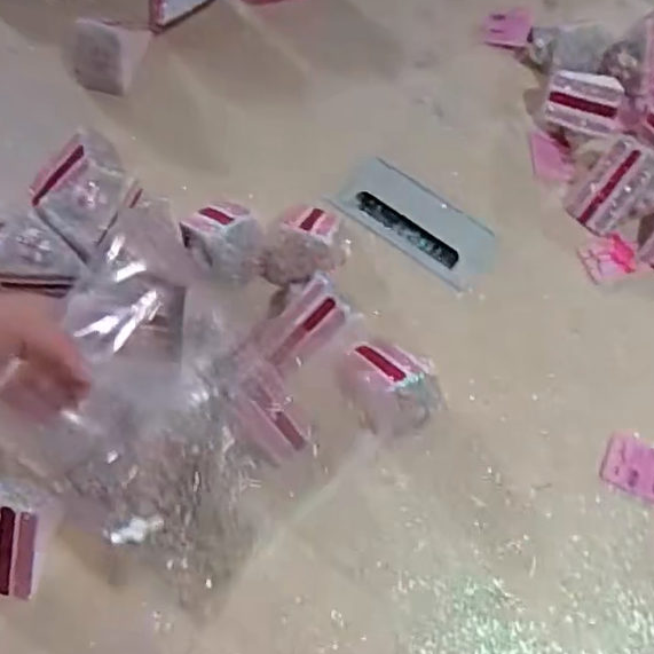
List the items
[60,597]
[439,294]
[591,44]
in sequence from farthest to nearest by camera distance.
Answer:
[591,44] > [439,294] > [60,597]

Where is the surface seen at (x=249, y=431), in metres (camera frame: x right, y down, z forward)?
(-0.066, 0.088, 0.616)

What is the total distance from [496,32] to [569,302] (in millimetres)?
330

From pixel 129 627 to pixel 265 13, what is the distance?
2.149ft

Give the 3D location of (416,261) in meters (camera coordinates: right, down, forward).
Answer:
(0.087, -0.063, 0.713)

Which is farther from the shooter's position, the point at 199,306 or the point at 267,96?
the point at 267,96

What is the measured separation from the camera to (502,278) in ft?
2.289

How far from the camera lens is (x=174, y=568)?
420 mm

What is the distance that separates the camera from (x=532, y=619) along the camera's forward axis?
0.579 m

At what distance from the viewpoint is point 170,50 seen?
2.676ft

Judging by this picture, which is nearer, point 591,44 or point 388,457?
point 388,457

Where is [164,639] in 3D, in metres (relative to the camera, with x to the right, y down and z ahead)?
(-0.126, 0.242, 0.560)

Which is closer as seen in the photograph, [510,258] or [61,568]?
[61,568]

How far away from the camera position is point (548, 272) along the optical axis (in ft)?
2.285

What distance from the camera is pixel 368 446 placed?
24.43 inches

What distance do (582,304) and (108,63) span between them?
1.739 feet

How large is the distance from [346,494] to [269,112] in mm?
436

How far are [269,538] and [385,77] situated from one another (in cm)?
51.5

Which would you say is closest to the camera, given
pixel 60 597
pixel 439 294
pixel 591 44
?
pixel 60 597

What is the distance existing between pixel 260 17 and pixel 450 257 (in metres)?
0.364

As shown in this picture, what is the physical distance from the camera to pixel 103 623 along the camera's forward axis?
568 millimetres

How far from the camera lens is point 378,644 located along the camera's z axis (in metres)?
0.567

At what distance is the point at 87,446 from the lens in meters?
0.561
